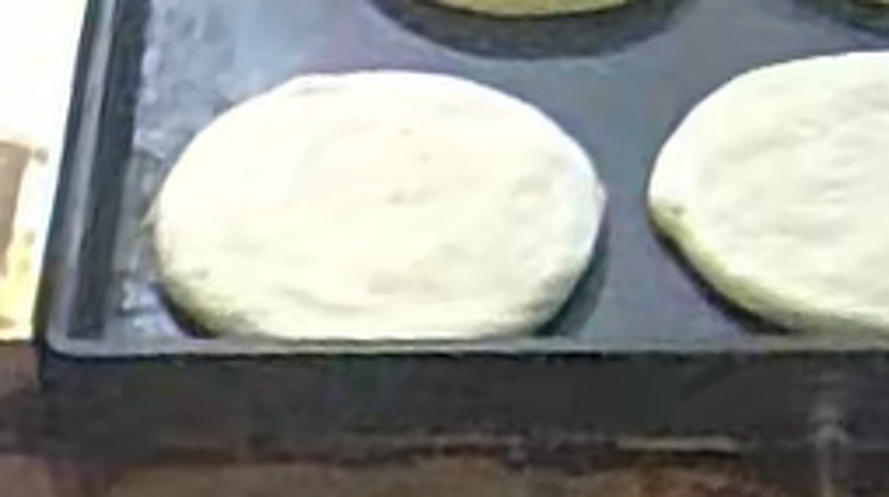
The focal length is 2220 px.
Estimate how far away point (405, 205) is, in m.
0.64
